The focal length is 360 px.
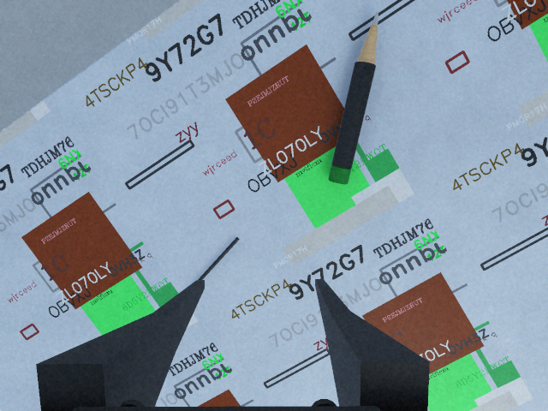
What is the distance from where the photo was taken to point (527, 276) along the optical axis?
1.118 ft

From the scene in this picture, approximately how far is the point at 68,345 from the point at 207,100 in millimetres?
292

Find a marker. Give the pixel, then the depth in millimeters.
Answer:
[354,109], 305 millimeters

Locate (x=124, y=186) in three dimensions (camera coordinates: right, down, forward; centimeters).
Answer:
(-14.4, -1.9, 34.3)

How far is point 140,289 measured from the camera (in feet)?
1.183

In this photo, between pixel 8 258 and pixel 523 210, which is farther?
pixel 8 258

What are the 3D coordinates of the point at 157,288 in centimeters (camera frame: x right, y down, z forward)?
(-11.7, 8.3, 36.0)

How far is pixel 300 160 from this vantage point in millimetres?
332

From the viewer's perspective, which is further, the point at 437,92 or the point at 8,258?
the point at 8,258

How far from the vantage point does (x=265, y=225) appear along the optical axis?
344 millimetres

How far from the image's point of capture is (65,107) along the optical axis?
0.333 metres

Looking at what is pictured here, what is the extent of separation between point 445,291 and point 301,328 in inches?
5.71

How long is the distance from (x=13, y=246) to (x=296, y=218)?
28.6cm

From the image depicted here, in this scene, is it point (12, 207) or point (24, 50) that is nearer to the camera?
point (12, 207)

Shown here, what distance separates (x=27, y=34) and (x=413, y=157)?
3.649 feet

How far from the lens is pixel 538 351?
0.353 m

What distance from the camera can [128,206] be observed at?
1.138ft

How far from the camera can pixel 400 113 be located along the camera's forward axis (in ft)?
1.053
